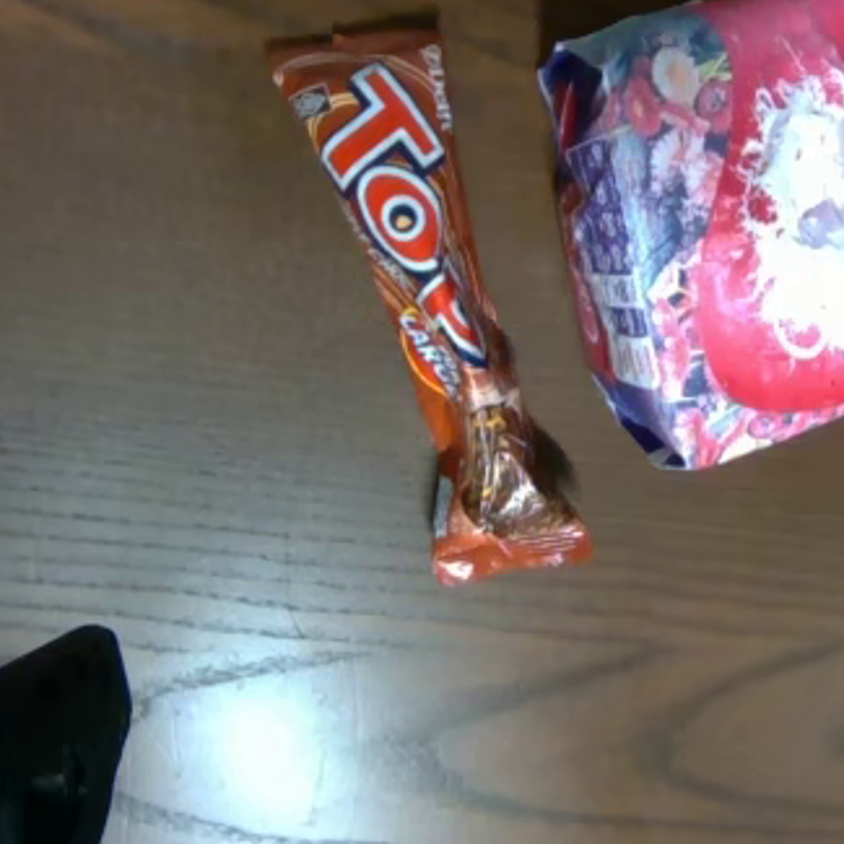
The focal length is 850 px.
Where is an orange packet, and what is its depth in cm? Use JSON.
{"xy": [359, 81], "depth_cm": 23.4}
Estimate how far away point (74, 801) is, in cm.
8.5
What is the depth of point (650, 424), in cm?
25.6
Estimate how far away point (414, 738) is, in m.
0.301
